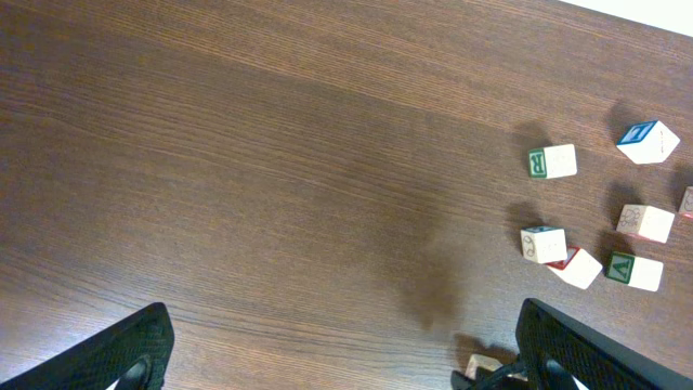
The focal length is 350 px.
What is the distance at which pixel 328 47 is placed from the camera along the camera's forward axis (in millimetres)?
358

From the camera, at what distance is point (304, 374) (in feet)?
1.190

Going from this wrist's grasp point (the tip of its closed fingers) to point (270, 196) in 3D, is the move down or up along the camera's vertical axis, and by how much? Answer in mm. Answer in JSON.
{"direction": "up", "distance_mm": 33}

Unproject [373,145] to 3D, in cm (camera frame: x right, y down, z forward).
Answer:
(2.6, -5.2, 36.3)

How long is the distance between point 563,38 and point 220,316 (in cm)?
46.4

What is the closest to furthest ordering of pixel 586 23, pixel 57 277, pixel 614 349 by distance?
pixel 614 349 < pixel 57 277 < pixel 586 23

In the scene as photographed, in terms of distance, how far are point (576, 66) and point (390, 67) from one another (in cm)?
20.3

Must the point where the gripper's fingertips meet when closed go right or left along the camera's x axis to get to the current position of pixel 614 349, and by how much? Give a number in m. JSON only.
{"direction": "right", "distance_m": 0.052}

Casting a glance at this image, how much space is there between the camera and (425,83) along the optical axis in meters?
0.365

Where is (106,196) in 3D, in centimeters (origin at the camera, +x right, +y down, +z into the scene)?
(-24.0, 0.1, 34.7)

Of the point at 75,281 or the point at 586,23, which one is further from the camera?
the point at 586,23

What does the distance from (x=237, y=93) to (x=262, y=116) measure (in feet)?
0.110

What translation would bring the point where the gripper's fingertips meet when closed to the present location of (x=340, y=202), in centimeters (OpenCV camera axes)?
(-0.6, -2.7, 26.6)

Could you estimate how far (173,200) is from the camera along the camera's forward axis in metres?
0.351

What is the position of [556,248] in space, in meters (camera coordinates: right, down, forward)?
(0.205, 0.052, 0.344)

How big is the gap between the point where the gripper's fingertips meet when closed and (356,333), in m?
0.292

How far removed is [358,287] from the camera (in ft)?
1.196

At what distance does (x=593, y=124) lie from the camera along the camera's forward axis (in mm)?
377

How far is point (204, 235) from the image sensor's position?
35.4 centimetres

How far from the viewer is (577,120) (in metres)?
0.375

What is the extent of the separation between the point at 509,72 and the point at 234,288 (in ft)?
1.197

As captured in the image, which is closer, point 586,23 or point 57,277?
point 57,277

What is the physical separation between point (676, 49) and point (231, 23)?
18.78 inches

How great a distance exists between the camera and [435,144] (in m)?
0.367

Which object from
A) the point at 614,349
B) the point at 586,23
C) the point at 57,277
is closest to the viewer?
the point at 614,349

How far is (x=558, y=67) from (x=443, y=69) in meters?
0.126
